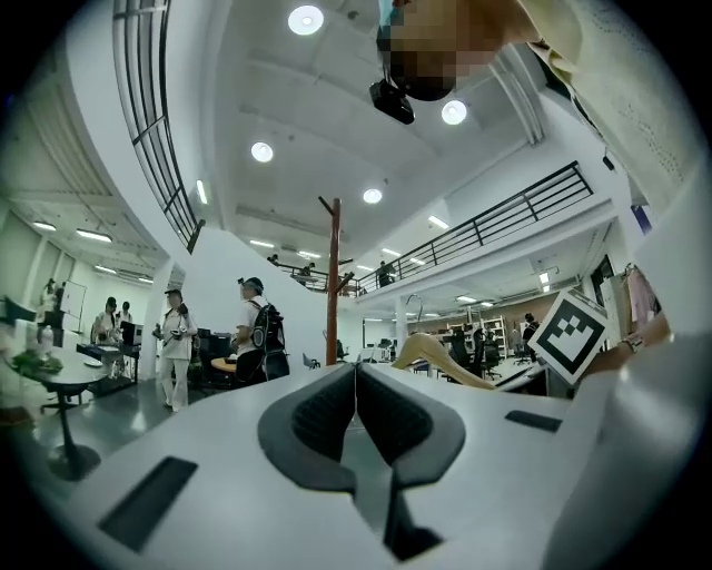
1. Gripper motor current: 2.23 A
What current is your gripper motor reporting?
My gripper motor is reporting a current of 2.23 A.
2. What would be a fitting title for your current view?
Gripper and coat rack in a busy white workspace
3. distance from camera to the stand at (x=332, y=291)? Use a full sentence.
The stand at (x=332, y=291) is at a depth of 0.60 m.
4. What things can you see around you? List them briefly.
I can see a black two-jawed gripper, a wooden hanger, a brown coat rack, a black-and-white square marker, tables, railings, ceiling lights and several people.
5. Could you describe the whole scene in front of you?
This is a fisheye view of a bright, white indoor space with a high ceiling and an upper level edged with dark railings. A black gripper sits at the front, with a wooden hanger and a tall brown rack beyond it, and someone with a blurred face leans in from the top. Other people stand among tables and equipment in the background.
